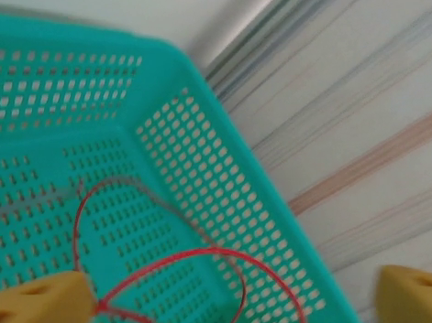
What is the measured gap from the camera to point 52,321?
0.079m

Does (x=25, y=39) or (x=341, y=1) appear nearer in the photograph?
(x=25, y=39)

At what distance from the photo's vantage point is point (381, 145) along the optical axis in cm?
49.4

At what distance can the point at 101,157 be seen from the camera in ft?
1.182

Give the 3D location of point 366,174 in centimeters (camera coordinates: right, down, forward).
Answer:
(21.9, 1.9, 51.4)

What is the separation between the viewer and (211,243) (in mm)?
371

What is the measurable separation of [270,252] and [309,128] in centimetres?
25.7

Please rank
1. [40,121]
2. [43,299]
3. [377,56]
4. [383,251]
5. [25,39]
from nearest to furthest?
[43,299] → [25,39] → [40,121] → [377,56] → [383,251]

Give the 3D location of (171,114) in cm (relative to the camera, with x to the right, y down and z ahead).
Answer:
(-4.7, -4.9, 37.8)

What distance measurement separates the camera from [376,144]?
1.629ft

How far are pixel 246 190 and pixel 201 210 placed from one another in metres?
0.056

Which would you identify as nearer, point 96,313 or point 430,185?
point 96,313

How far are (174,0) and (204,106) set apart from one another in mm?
180

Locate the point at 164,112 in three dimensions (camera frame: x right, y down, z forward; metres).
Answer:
(-0.054, -0.053, 0.380)

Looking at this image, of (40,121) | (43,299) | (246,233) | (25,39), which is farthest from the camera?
(246,233)

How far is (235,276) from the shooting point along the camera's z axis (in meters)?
0.363

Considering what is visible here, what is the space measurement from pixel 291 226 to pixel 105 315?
17.5cm

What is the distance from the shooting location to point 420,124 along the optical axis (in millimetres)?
462

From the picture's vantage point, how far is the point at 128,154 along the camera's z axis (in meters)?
0.388

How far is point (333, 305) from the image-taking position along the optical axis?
0.322 meters

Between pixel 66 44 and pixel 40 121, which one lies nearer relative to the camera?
pixel 66 44

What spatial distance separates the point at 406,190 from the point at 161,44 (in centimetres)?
38.3

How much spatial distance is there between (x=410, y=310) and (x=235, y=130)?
0.286m
